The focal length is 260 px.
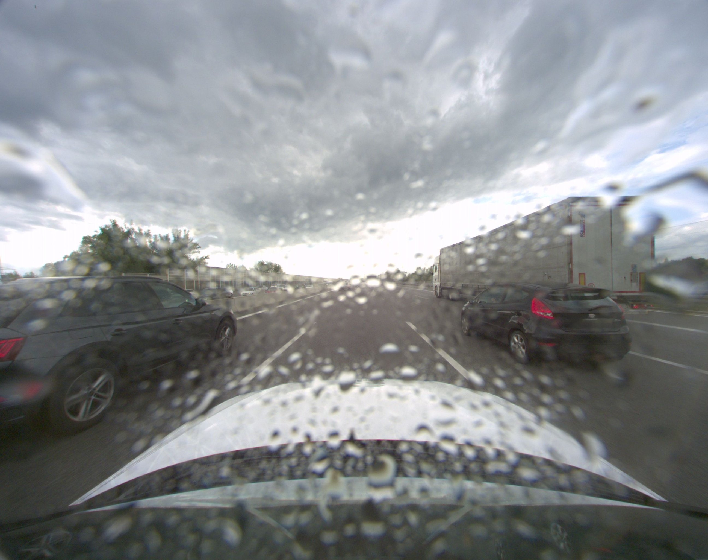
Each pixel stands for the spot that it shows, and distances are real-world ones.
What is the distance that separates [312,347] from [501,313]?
13.8 ft

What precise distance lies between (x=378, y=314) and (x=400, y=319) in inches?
76.2

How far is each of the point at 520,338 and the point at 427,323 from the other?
4845 mm

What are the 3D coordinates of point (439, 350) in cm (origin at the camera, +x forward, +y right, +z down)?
(576, 176, 156)

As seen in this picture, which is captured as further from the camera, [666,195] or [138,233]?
[138,233]

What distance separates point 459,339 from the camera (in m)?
6.90

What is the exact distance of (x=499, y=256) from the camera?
1249 cm

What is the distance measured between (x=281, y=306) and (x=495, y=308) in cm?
1448

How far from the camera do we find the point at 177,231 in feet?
257

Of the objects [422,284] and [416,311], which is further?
[422,284]

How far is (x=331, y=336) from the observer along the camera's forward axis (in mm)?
7531

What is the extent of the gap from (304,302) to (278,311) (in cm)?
620

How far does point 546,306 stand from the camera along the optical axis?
436 cm

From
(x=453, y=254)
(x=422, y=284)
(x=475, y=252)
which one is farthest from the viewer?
(x=422, y=284)

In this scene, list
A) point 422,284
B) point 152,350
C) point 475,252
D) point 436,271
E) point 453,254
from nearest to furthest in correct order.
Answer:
point 152,350, point 475,252, point 453,254, point 436,271, point 422,284

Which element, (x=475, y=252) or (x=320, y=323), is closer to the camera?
(x=320, y=323)

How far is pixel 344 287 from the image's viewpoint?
39936mm

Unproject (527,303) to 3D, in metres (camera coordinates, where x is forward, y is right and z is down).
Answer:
(5.09, 3.23, 0.48)

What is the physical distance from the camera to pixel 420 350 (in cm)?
587

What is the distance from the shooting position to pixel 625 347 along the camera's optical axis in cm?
306

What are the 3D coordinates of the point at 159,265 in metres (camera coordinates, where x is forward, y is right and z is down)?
(72.03, -54.27, -3.34)

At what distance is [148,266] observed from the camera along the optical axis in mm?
70855

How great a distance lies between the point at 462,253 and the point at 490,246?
3.71 m
